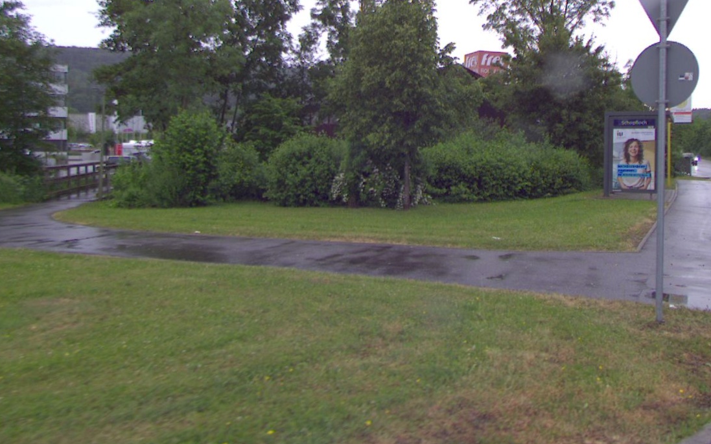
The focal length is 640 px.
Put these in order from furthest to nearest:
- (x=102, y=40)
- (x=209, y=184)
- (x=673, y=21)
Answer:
(x=102, y=40)
(x=209, y=184)
(x=673, y=21)

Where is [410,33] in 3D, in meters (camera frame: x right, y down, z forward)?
(1.46, -4.77, 16.54)

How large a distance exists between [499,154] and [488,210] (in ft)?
15.5

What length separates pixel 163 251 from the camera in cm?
1109

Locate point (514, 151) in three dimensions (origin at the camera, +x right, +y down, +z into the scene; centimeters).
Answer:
(567, -241, 2251)

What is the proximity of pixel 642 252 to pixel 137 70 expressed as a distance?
69.2 feet

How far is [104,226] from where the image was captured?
14.9m

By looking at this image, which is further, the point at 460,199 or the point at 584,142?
the point at 584,142

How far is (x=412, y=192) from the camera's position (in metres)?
19.6

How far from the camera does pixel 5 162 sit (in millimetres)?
31794

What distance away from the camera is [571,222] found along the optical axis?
1362cm

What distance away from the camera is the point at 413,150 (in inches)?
760

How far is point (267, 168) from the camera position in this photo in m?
20.1

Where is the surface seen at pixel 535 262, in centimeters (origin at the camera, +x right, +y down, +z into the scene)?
(264, 58, 941)

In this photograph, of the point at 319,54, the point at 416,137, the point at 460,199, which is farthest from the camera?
the point at 319,54

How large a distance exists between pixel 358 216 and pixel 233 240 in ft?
13.4

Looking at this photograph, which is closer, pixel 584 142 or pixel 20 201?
pixel 20 201

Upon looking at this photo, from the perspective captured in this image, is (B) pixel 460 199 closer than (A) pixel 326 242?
No

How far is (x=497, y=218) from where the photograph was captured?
15.0 metres

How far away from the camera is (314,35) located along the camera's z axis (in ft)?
121

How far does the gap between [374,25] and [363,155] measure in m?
3.59

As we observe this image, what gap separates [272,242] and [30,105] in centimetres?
2204

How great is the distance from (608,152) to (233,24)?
19.7m
